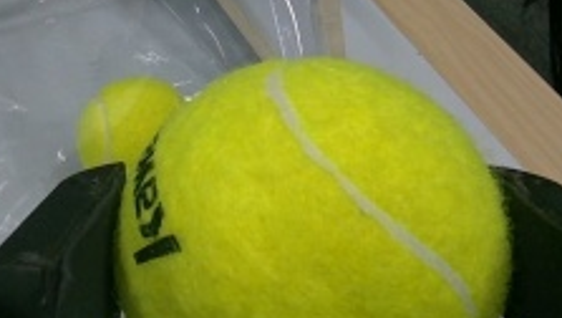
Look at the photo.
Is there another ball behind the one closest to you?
Yes, there is.

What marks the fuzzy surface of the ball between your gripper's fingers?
It has a curved pale seam line and some black printed lettering.

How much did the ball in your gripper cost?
I can't tell that from the photo.

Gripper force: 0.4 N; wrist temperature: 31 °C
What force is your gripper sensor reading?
My gripper force sensor reads 0.4 N.

How far does the held tennis ball at pixel (311,251) lie from the point of view of this shot? In centimetres, please. Round it. Tell me briefly.
Somewhere near 7 centimeters.

